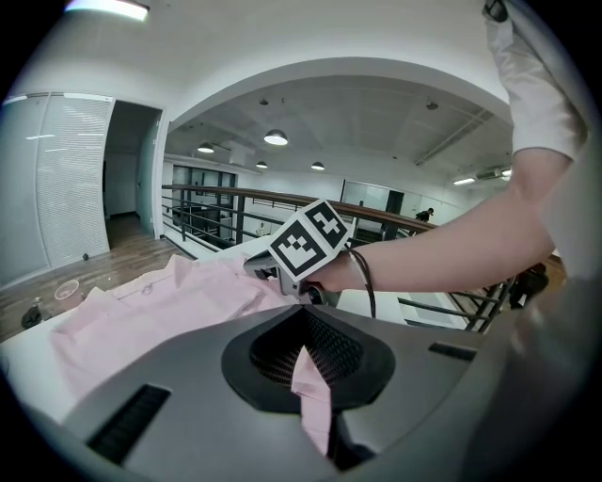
camera to the point at (423, 173) distance pls
Give it in meters.
4.63
Now find how far the point at (274, 108) is from the point at (423, 173). Give it in meters.
6.15
What's the additional depth of the point at (274, 108) compared with the point at (181, 188) (meters)?
1.35
